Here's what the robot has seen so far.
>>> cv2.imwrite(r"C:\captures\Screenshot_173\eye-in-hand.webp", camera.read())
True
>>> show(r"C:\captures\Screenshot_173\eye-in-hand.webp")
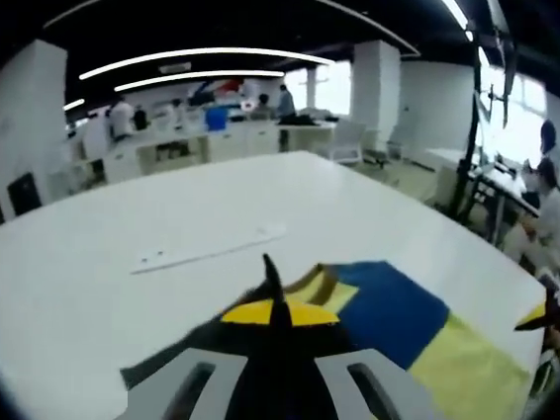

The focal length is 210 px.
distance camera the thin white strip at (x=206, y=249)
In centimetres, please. 35.8 cm or so.
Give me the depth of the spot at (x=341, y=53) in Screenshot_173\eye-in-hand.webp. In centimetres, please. The spot at (x=341, y=53) in Screenshot_173\eye-in-hand.webp sits about 383.9 cm away.
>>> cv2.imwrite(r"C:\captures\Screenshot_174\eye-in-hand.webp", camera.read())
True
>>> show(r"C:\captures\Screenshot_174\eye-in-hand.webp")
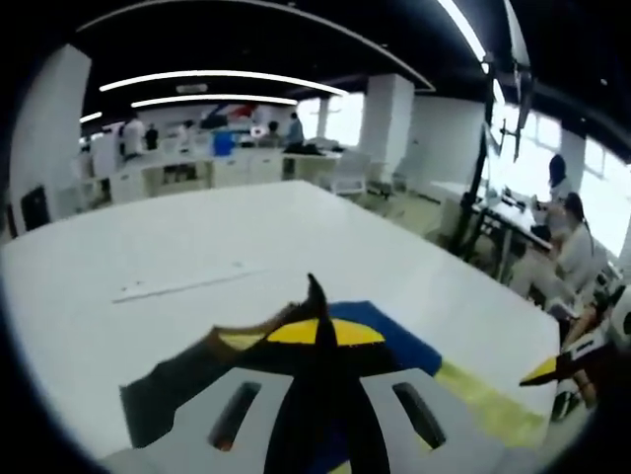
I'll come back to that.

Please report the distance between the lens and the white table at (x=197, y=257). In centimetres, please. Its depth is about 36.2 cm.
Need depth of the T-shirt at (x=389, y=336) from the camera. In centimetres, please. Looks like 24.2 cm.
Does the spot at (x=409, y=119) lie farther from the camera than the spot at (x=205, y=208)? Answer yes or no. yes
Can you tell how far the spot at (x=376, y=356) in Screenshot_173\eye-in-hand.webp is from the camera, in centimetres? Depth: 5.3 cm.
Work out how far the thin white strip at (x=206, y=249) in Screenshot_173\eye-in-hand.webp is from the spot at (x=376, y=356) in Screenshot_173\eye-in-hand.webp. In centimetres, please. I get 34.8 cm.
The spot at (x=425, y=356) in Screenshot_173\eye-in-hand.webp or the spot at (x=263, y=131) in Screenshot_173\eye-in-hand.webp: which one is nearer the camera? The spot at (x=425, y=356) in Screenshot_173\eye-in-hand.webp.
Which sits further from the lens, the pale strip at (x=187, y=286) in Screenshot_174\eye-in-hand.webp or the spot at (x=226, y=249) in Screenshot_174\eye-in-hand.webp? It's the spot at (x=226, y=249) in Screenshot_174\eye-in-hand.webp.
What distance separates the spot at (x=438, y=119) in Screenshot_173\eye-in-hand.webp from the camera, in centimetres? Estimated at 287.0 cm.
